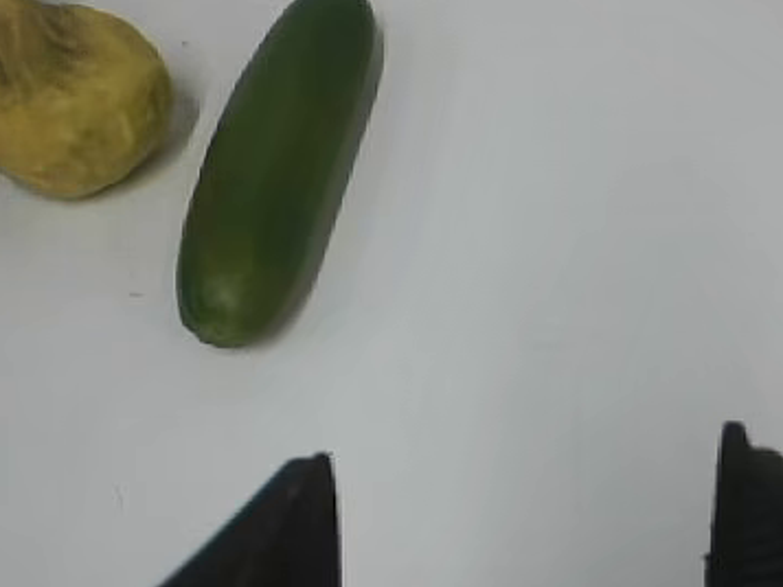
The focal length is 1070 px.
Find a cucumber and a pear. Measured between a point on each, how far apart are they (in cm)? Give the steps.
Cucumber: at (281, 158), depth ≈ 40.2 cm
Pear: at (62, 88), depth ≈ 39.3 cm
Offset across the image ≈ 8.0 cm
Depth offset = 40.2 - 39.3 = 0.9 cm
Distance = √(offset across the image² + depth offset²) = √(8.0² + 0.9²) = 8.1 cm
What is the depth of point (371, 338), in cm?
40.3
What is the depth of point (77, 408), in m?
0.383
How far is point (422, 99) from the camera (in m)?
0.474
